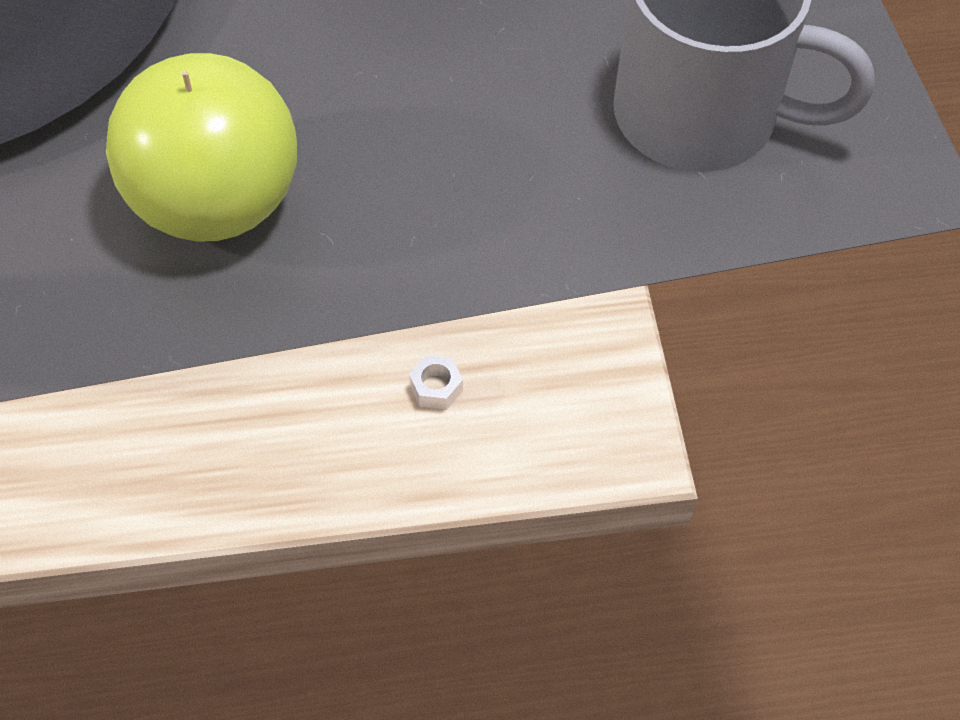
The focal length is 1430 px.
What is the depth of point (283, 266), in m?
0.625
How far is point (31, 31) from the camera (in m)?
0.687
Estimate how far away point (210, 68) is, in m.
0.588
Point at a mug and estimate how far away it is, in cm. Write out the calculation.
Location: (722, 86)
Edges: (616, 86), (873, 86)
Span in pixels = 873 − 616 = 257 px
Physical span ≈ 11.2 cm
Depth = focal length × physical span ÷ span in pixels = 1430 × 11.2 ÷ 257 = 62.3 cm
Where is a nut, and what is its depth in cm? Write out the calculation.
Location: (431, 370)
Edges: (410, 380), (462, 385)
Span in pixels = √((462 − 410)² + (385 − 380)²) = 52 px
Physical span ≈ 2.1 cm
Depth = focal length × physical span ÷ span in pixels = 1430 × 2.1 ÷ 52 = 57.8 cm
